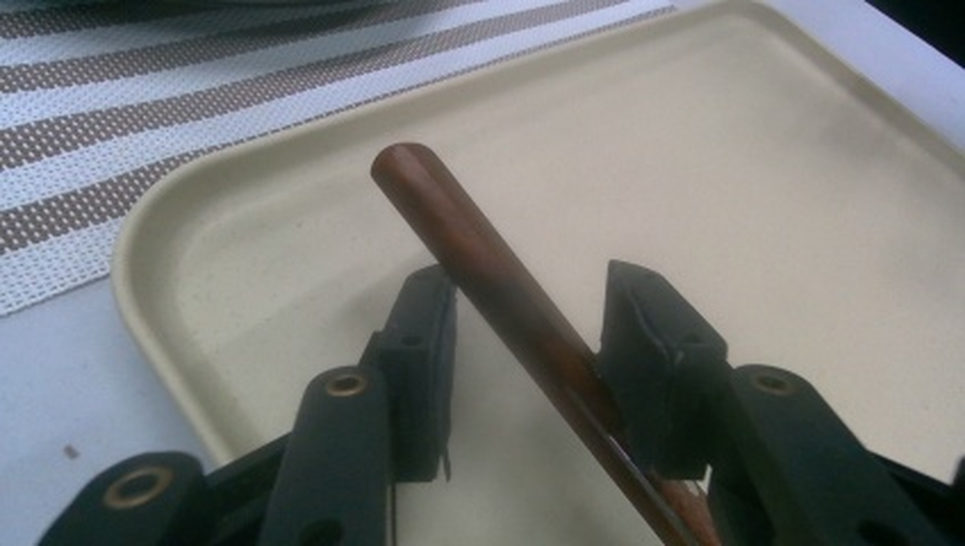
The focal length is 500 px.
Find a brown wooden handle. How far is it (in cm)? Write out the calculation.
Pixel: (424, 189)
Endpoints: (526, 365), (573, 329)
Span in the image = sqrt((573 - 526)**2 + (365 - 329)**2) = 59 px
Physical span ~ 1.1 cm
Depth = focal length * physical span / span in the image = 500 * 1.1 / 59 = 9.3 cm
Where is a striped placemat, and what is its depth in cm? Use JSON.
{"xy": [146, 85], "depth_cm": 14.2}
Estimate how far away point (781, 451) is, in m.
0.056
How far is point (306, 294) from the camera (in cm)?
12.1
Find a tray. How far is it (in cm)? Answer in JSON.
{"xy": [681, 146], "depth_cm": 21.3}
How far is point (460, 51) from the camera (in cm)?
20.1
